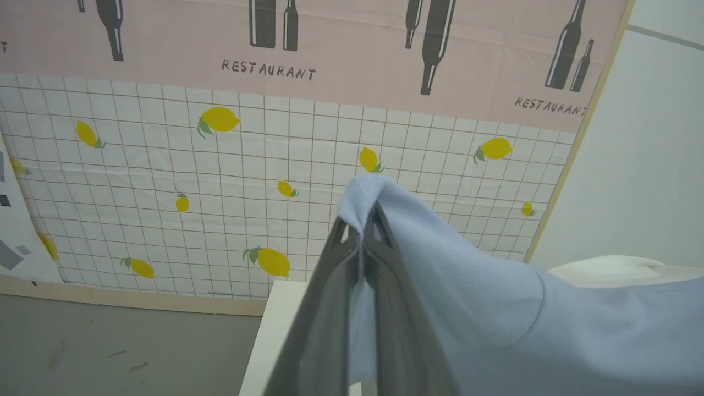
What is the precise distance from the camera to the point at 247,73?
485mm

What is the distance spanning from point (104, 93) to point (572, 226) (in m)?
1.244

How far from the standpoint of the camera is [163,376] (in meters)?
0.569

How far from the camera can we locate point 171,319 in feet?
2.280

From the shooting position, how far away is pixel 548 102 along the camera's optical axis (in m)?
0.530

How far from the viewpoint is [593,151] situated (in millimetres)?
748

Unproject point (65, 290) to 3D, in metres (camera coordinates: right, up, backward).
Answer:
(-0.738, -0.265, -0.667)

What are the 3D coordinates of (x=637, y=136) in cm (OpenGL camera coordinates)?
(83.7, 15.2, -74.9)

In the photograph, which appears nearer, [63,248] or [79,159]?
[79,159]

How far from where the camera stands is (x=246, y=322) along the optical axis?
0.714m

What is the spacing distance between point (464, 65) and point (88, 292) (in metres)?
1.034

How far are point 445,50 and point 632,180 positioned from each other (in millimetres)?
799

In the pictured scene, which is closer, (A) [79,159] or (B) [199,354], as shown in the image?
(A) [79,159]

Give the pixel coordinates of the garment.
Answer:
(467, 285)

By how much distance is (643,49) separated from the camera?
66.4 centimetres

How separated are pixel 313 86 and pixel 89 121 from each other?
43.8 centimetres

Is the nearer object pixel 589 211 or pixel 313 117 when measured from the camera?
pixel 313 117

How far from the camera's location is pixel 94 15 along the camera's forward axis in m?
0.433
